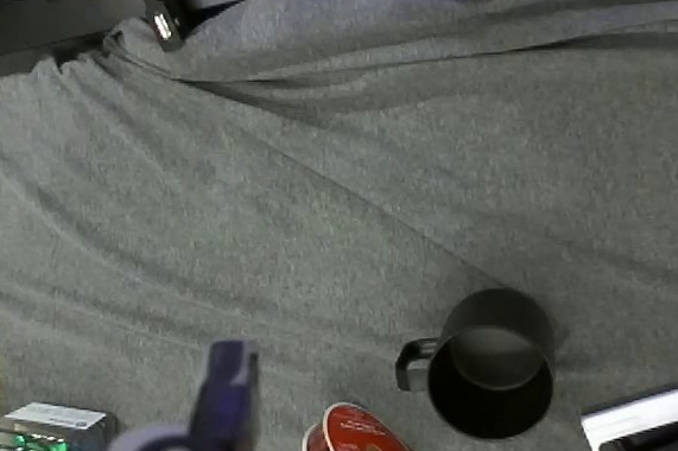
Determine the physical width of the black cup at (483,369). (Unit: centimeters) 10.1
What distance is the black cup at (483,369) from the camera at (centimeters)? 64.7
